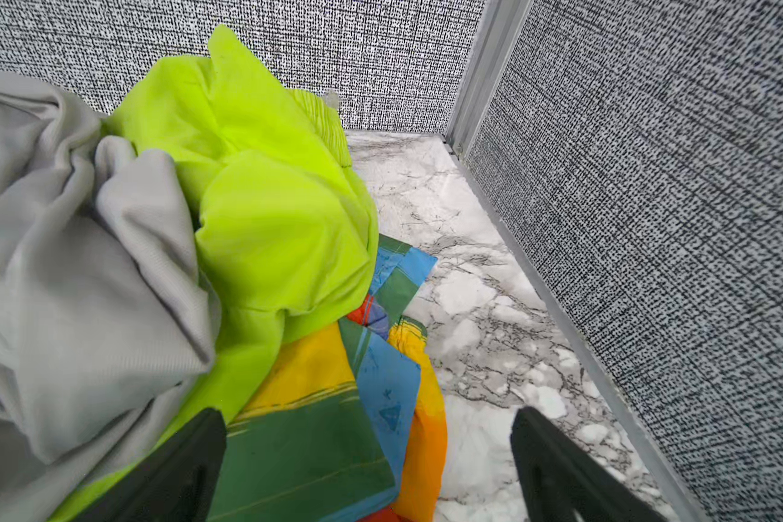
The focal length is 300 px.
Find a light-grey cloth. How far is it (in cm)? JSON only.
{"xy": [81, 304], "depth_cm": 9.6}
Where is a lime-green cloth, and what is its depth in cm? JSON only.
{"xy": [280, 204], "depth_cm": 14.0}
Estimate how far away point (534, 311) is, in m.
0.273
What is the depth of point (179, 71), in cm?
18.0
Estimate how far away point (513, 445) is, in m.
0.098
